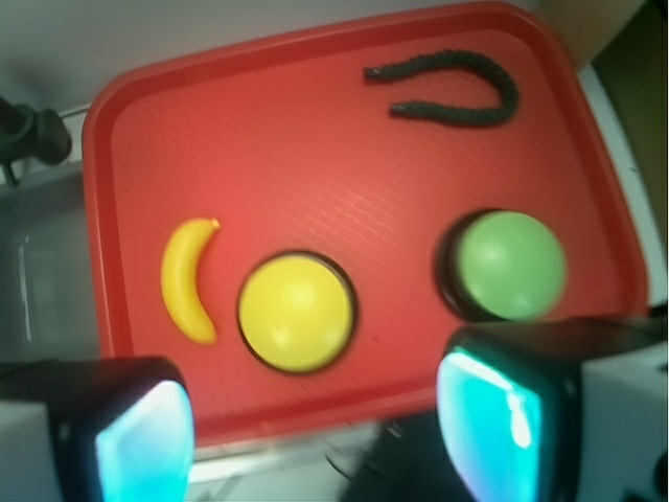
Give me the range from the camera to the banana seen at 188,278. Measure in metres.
0.238
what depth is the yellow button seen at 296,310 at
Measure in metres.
0.218
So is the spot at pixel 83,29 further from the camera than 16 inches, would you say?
No
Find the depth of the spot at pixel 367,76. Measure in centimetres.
27.2
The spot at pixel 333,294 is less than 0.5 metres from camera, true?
Yes
